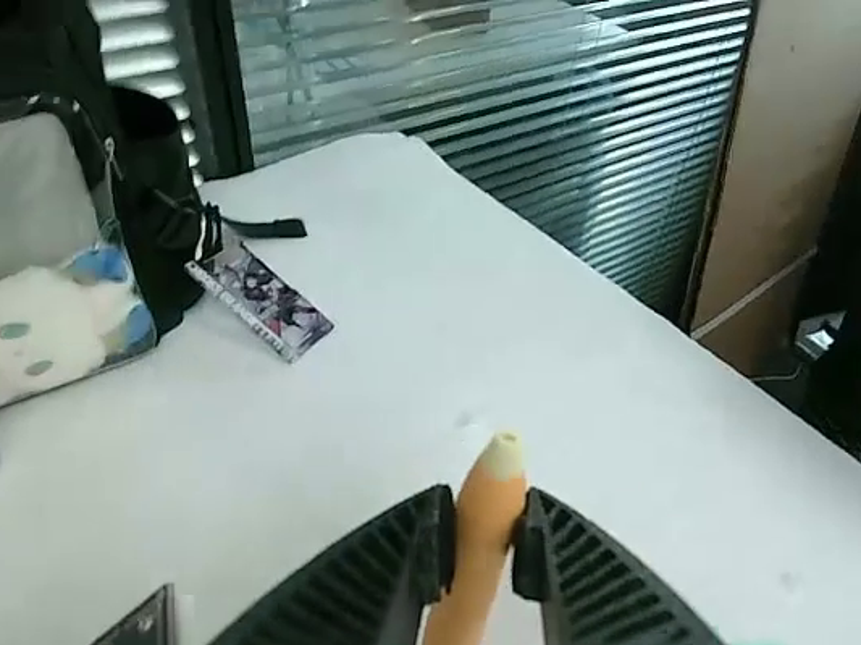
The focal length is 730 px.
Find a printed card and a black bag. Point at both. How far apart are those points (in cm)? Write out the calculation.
Printed card: at (262, 299), depth ≈ 52.6 cm
Black bag: at (130, 160), depth ≈ 44.0 cm
Offset in the image plane ≈ 8.9 cm
Depth offset = 52.6 − 44.0 = 8.6 cm
Total distance = √(offset in the image plane² + depth offset²) = √(8.9² + 8.6²) = 12.4 cm
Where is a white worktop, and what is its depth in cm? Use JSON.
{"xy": [648, 421], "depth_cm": 51.3}
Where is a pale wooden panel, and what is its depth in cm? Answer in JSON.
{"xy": [777, 147], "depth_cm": 114.9}
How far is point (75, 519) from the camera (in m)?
0.411
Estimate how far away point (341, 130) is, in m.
0.767
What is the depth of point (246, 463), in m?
0.453
